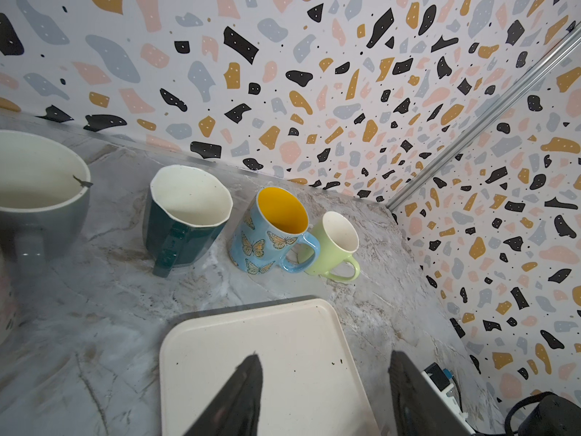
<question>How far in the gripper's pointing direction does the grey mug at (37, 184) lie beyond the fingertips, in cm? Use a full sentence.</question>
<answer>To be level with the grey mug at (37, 184), the gripper must still advance 16.4 cm.</answer>
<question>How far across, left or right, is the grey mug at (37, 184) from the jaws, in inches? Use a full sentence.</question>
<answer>The left/right gap between the gripper fingers and the grey mug at (37, 184) measures 10.5 in left.</answer>
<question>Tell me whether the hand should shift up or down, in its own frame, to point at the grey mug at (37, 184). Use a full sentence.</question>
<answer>In the gripper's own frame, the vertical direction toward the grey mug at (37, 184) is up.</answer>
